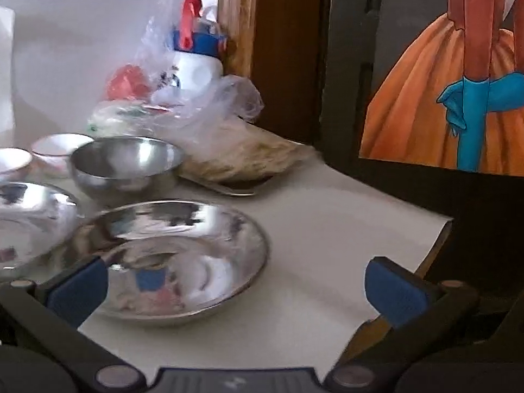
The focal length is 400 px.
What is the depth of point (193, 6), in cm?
60.7
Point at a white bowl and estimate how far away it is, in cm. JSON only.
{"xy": [51, 151], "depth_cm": 49.8}
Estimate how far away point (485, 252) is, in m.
0.94
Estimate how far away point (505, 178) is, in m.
0.86
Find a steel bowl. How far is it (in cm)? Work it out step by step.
Pixel: (118, 165)
Edge pixels: (72, 177), (181, 163)
Apparent span = √((181 - 72)² + (177 - 163)²) = 110 px
Real span ≈ 11.6 cm
Depth = focal length · real span / apparent span = 400 · 11.6 / 110 = 42.2 cm
